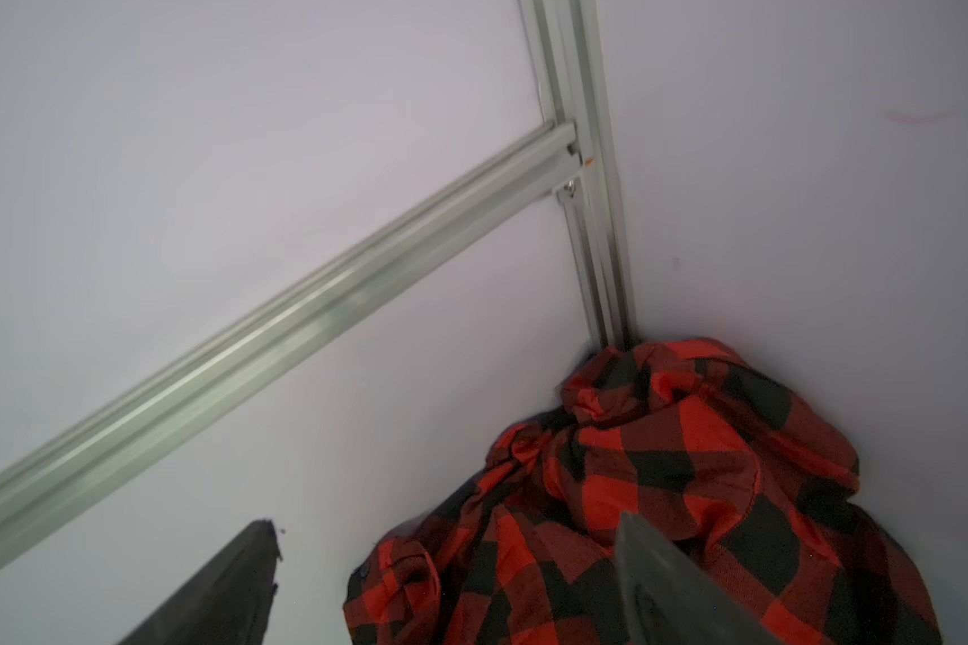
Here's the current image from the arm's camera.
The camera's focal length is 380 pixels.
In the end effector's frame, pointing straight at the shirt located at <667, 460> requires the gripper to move down.
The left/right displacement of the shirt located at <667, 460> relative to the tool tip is 0.165 metres right.
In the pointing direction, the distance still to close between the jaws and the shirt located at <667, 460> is 0.138 metres.
